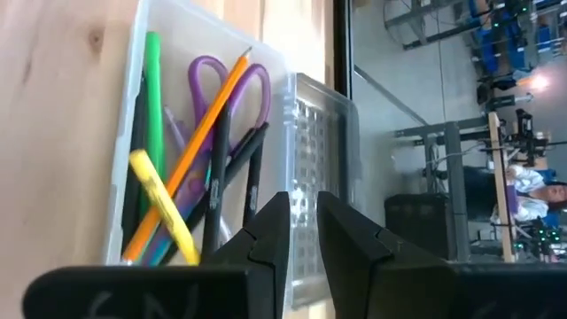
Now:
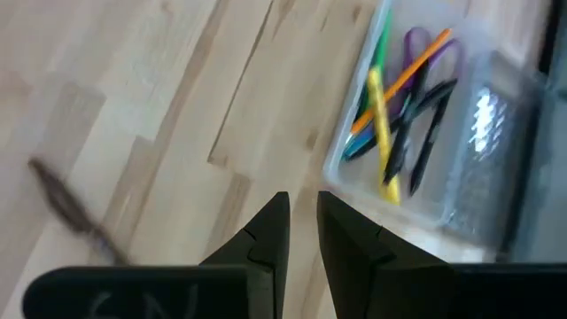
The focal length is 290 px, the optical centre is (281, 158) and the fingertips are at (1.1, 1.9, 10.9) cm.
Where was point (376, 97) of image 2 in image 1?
[159, 193]
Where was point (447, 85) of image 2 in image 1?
[257, 135]
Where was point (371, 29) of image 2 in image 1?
[128, 64]
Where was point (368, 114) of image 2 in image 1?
[152, 218]
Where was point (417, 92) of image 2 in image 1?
[220, 155]
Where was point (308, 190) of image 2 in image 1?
out of view
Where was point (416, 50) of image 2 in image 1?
[209, 92]
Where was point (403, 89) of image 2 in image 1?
[201, 154]
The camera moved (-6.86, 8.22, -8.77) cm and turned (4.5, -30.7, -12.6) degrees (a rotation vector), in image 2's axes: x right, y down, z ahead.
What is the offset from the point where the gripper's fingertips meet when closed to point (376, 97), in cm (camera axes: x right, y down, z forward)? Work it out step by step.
Same point in image 1: (159, 193)
Lens distortion: small
Corrected for the turn = (159, 193) rotated by (-4.5, 30.7, 12.6) degrees = (313, 204)
Parallax in y = 204 − 97 = 107 px
Pixels from centre = 204 − 158 = 46 px
Depth = (focal length × move down − pixels from centre × move ahead) / parallax = (290 × 8.22 − 46 × (-8.77)) / 107 = (2383.8 − (-403.42)) / 107 = 2787.22 / 107 = 26.0 cm
Right of the camera = (x − centre x) × depth / focal length = (376 − 281) × 26.0 / 290 = 8.5 cm
Down from the camera = (y − centre y) × depth / focal length = (97 − 158) × 26.0 / 290 = -5.5 cm
Offset = (right, down, depth) − fingertips = (8.5, -5.5, 26.0) − (1.1, 1.9, 10.9) = (7.4, -7.4, 15.1) cm
Between the fingers? no
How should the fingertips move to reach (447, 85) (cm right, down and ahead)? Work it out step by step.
Same point in image 1: (257, 135)
Lens distortion: small
Corrected for the turn = (257, 135) rotated by (-4.5, 30.7, 12.6) degrees = (425, 170)
Parallax in y = 170 − 85 = 85 px
Pixels from centre = 170 − 158 = 12 px
Depth = (focal length × move down − pixels from centre × move ahead) / parallax = (290 × 8.22 − 12 × (-8.77)) / 85 = (2383.8 − (-105.24)) / 85 = 2489.04 / 85 = 29.3 cm
Right of the camera ≈ 17.0 cm
Down from the camera ≈ -7.5 cm
Offset = (right, down, depth) − fingertips = (17.0, -7.5, 29.3) − (1.1, 1.9, 10.9) = (15.9, -9.4, 18.4) cm
Between the fingers? no
